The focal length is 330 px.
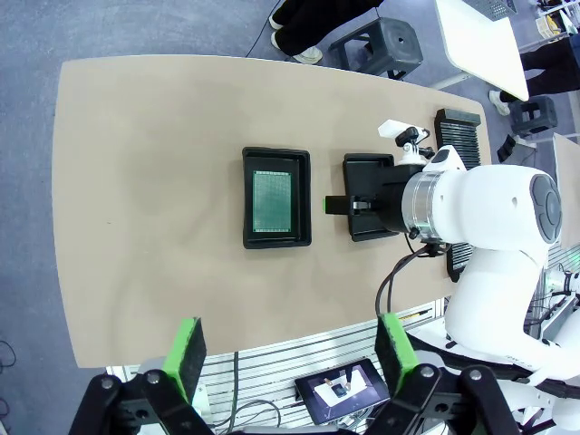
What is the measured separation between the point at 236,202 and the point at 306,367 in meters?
0.51

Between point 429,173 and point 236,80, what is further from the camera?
point 236,80

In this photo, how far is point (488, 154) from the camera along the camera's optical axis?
93.4cm

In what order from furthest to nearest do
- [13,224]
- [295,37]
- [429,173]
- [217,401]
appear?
[295,37] > [13,224] > [217,401] > [429,173]

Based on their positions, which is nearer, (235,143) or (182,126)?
(182,126)

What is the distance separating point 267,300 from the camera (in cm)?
64.6

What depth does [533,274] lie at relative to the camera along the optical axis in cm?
29.3

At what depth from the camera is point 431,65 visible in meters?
2.02

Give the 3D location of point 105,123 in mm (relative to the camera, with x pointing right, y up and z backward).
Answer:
(-339, 180, -515)

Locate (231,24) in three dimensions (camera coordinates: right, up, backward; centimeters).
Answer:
(-30.4, 101.8, -146.1)

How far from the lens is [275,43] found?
5.051ft

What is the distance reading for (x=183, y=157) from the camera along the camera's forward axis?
22.69 inches

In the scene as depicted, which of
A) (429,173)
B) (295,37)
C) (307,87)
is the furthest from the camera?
(295,37)

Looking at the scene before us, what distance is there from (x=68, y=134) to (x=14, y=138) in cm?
103.1

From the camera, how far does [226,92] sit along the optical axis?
60.3cm

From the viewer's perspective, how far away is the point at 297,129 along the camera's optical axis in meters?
0.66

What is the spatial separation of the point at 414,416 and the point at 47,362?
170.0 cm

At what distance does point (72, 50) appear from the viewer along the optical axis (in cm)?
113.7

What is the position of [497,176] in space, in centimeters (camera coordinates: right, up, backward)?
(20.6, 4.5, -27.9)

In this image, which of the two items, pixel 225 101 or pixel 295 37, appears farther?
pixel 295 37

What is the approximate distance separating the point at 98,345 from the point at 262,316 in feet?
1.10

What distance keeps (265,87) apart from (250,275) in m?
0.38

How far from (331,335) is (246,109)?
0.62 m
